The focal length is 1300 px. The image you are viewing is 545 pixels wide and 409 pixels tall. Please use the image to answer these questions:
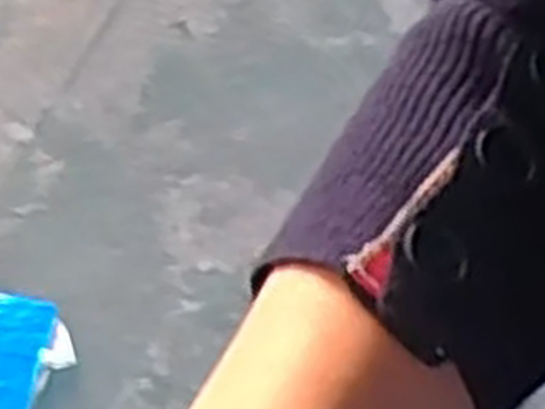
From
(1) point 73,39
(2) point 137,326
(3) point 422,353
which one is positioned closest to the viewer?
(3) point 422,353

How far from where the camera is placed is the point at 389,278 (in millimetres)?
262

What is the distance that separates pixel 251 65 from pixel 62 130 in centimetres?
16.2

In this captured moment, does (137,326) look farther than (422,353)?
Yes

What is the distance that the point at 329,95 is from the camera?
100.2cm

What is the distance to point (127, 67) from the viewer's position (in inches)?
39.70

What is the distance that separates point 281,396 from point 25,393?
59.8 centimetres

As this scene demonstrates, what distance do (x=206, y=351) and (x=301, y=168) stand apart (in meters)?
0.17

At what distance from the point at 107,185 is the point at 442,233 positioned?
68.4 cm

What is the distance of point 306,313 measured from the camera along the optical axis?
26.6 cm

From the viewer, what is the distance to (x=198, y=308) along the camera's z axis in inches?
34.55

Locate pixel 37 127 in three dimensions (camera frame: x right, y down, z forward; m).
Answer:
(-0.177, -0.058, 0.969)

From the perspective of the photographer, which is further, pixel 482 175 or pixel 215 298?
pixel 215 298

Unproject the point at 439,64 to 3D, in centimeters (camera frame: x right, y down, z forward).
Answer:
(3.8, -3.2, 30.3)

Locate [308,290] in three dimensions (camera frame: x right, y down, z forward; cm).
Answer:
(0.7, 1.8, 27.1)

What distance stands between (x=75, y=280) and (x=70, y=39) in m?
0.25

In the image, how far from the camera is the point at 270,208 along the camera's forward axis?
936 millimetres

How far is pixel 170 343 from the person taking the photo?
0.86 meters

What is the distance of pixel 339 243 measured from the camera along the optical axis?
0.27 meters

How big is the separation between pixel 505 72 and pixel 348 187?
0.142ft

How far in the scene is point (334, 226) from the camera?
279 mm

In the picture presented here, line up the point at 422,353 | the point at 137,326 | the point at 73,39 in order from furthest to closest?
the point at 73,39
the point at 137,326
the point at 422,353
